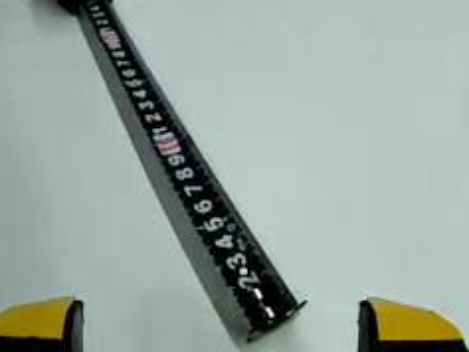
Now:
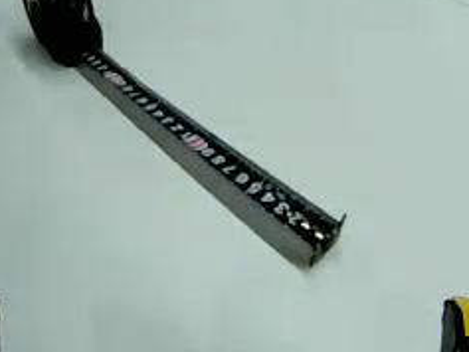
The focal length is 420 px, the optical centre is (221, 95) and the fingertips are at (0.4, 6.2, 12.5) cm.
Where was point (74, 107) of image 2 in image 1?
[64, 65]
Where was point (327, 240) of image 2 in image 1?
[277, 320]
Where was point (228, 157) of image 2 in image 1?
[198, 173]
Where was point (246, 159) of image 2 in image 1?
[216, 182]
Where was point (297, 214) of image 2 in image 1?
[253, 275]
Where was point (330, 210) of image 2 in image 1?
[290, 287]
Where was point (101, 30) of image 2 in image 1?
out of view
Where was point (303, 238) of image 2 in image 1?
[246, 312]
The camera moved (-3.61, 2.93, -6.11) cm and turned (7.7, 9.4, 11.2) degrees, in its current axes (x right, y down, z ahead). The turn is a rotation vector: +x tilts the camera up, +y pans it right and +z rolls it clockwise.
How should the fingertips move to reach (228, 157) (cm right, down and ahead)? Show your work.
In image 1: (198, 173)
Lens distortion: small
With the camera's turn undone = (198, 173) rotated by (-7.7, -9.4, -11.2) degrees = (148, 245)
Parallax in y = 245 - 157 = 88 px
Pixels from centre = 245 - 95 = 150 px
Depth = (focal length * move down - pixels from centre * move ahead) / parallax = (420 * 2.93 - 150 * (-6.11)) / 88 = (1230.6 - (-916.5)) / 88 = 2147.1 / 88 = 24.4 cm
Right of the camera = (x - centre x) * depth / focal length = (228 - 221) * 24.4 / 420 = 0.4 cm
Down from the camera = (y - centre y) * depth / focal length = (157 - 95) * 24.4 / 420 = 3.6 cm
From the fingertips = (right, down, depth) - fingertips = (0.4, 3.6, 24.4) - (0.4, 6.2, 12.5) = (0.0, -2.6, 11.9) cm
If I closed now, would that point be between the fingertips? no
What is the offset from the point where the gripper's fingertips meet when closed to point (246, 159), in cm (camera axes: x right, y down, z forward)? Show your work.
In image 1: (216, 182)
Lens distortion: small
With the camera's turn undone = (216, 182) rotated by (-7.7, -9.4, -11.2) degrees = (169, 250)
Parallax in y = 250 - 159 = 91 px
Pixels from centre = 250 - 95 = 155 px
Depth = (focal length * move down - pixels from centre * move ahead) / parallax = (420 * 2.93 - 155 * (-6.11)) / 91 = (1230.6 - (-947.05)) / 91 = 2177.65 / 91 = 23.9 cm
Right of the camera = (x - centre x) * depth / focal length = (246 - 221) * 23.9 / 420 = 1.4 cm
Down from the camera = (y - centre y) * depth / focal length = (159 - 95) * 23.9 / 420 = 3.6 cm
From the fingertips = (right, down, depth) - fingertips = (1.4, 3.6, 23.9) - (0.4, 6.2, 12.5) = (1.0, -2.6, 11.4) cm
If I closed now, would that point be between the fingertips? no
